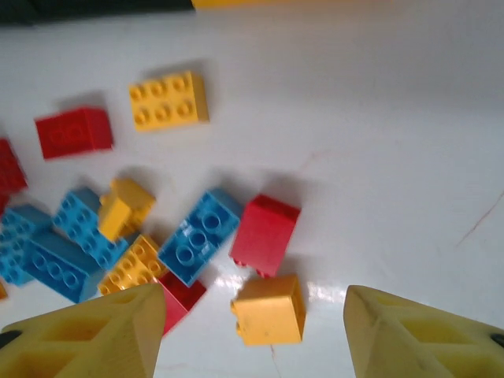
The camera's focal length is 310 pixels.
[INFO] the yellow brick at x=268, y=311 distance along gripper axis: 0.069 m
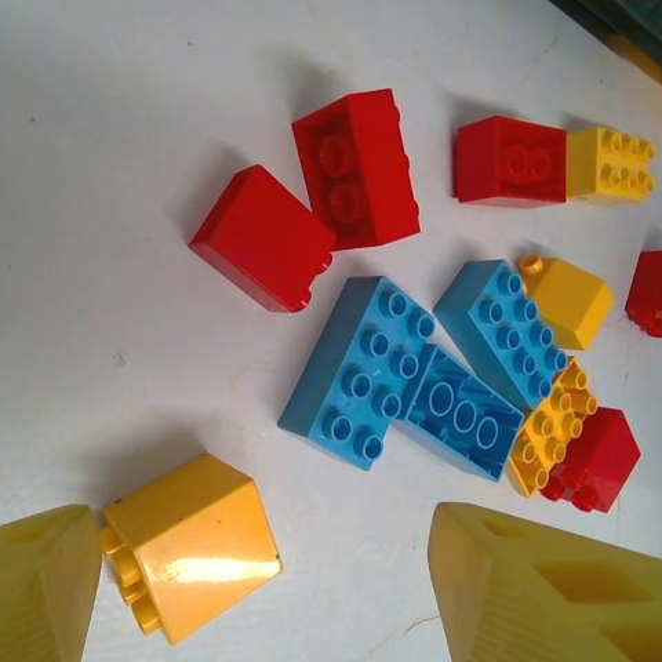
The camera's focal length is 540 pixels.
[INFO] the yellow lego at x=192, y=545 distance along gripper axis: 0.037 m
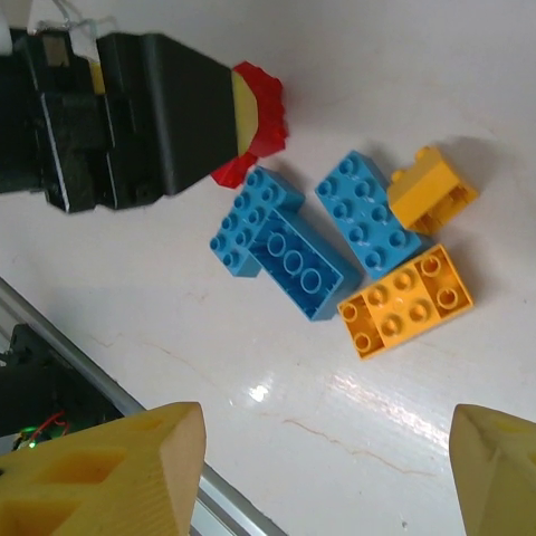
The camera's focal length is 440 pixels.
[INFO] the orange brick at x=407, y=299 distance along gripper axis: 0.109 m
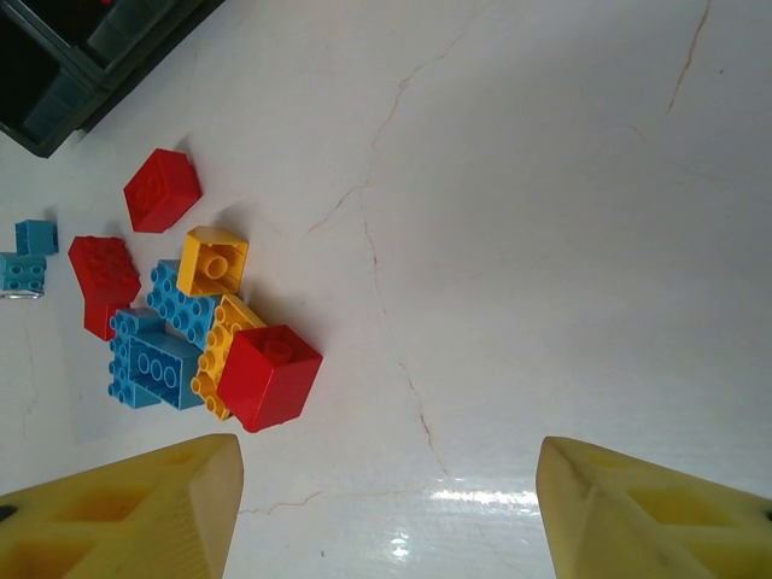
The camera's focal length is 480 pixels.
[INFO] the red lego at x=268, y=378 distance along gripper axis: 0.102 m
